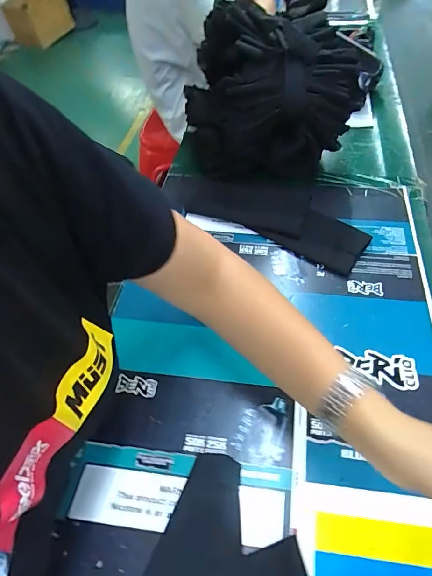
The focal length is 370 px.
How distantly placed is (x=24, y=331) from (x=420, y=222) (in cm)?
49.0

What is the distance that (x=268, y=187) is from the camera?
52.7 centimetres

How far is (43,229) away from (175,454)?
24.4 centimetres

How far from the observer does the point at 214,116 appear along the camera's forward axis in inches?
20.53

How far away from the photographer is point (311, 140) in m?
0.50

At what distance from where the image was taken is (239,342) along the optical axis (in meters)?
0.35

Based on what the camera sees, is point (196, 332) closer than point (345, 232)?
Yes

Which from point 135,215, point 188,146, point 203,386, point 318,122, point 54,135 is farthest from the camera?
point 188,146

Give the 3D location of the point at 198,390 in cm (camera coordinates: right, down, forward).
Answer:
(-1.6, 10.5, 39.4)

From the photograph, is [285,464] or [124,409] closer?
[285,464]

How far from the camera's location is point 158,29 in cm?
81.7

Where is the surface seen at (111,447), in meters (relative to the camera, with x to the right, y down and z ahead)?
(-0.097, 0.149, 0.368)

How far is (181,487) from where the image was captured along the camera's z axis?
34.4cm

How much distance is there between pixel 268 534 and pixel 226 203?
0.39 metres

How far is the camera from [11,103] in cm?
19.9

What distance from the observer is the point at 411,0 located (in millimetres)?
947

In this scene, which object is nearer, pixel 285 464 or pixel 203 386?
pixel 285 464

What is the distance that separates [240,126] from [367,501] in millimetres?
438

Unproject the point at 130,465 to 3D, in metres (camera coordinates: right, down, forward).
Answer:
(-0.077, 0.161, 0.358)

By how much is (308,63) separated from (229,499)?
487 mm

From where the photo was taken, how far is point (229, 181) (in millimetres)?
545

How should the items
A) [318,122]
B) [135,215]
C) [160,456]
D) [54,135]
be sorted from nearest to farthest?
1. [54,135]
2. [135,215]
3. [160,456]
4. [318,122]

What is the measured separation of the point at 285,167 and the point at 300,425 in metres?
0.35
